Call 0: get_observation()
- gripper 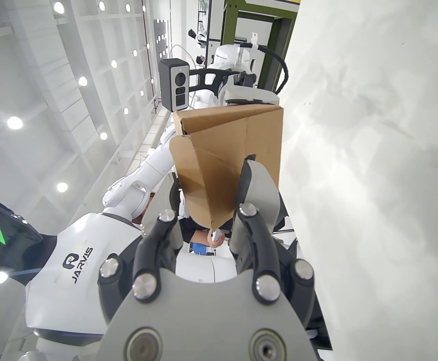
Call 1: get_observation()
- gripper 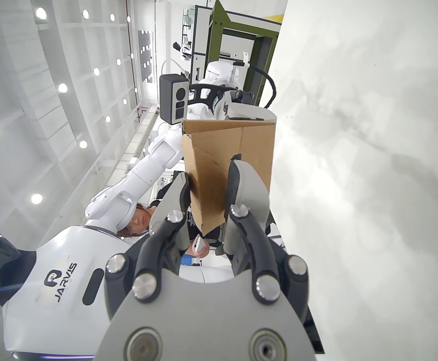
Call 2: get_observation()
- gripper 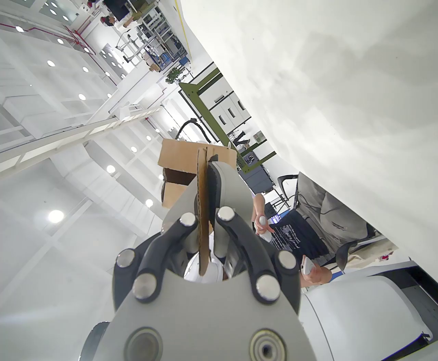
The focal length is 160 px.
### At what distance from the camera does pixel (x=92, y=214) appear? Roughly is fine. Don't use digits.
Three hundred ninety-two centimetres

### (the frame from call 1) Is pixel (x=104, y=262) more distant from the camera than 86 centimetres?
No

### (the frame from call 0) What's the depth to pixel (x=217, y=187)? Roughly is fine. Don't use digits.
Thirteen centimetres

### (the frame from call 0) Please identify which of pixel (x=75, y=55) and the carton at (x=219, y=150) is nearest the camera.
The carton at (x=219, y=150)

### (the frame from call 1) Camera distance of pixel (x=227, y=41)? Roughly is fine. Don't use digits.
One hundred nine centimetres

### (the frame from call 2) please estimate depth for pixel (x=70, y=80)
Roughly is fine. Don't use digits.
Four hundred fifty-eight centimetres

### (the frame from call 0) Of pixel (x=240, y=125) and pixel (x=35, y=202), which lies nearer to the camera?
Pixel (x=240, y=125)

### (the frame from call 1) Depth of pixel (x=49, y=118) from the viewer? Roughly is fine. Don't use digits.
Three hundred thirty-four centimetres

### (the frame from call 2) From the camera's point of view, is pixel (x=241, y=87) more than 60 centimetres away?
No

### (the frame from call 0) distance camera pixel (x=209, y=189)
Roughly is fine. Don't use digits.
Thirteen centimetres

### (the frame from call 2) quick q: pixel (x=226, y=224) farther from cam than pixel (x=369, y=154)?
No

